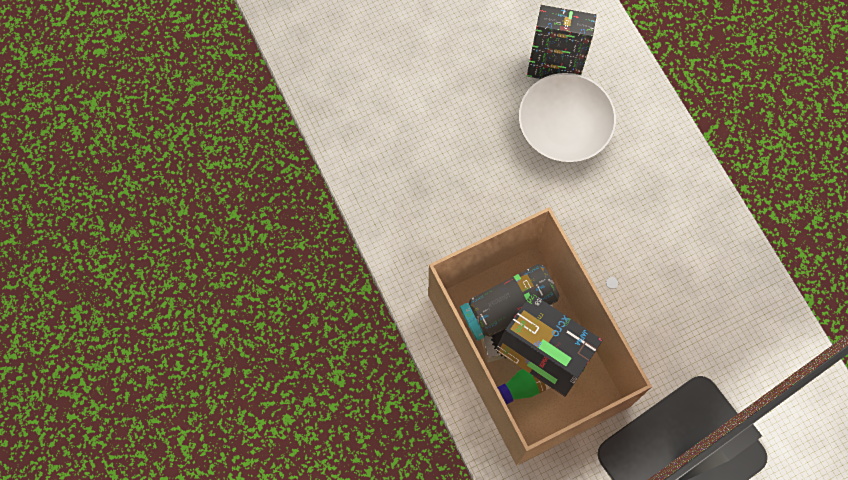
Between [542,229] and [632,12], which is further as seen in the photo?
[632,12]

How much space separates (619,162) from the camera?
1827mm

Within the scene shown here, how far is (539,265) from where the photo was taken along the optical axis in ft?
5.36

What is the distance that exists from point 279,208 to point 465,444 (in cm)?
126.7

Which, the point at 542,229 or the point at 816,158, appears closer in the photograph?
the point at 542,229

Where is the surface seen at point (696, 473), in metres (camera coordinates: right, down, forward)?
(0.387, 0.331, 1.557)

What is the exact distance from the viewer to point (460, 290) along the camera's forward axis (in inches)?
69.03

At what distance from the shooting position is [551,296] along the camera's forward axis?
5.316 ft

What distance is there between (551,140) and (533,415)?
0.46 metres

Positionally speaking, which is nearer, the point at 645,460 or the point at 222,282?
the point at 645,460

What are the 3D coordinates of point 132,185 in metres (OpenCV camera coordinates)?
(-0.750, -0.140, 2.821)

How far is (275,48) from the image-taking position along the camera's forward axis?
6.204ft

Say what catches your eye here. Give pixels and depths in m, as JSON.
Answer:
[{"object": "box", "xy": [560, 42], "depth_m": 1.744}]

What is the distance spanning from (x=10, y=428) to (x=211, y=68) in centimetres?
104.7

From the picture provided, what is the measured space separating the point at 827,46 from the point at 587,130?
142.0 cm

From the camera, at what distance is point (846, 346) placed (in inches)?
49.89

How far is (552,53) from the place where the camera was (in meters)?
1.78

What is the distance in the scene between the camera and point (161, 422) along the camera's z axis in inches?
103.59
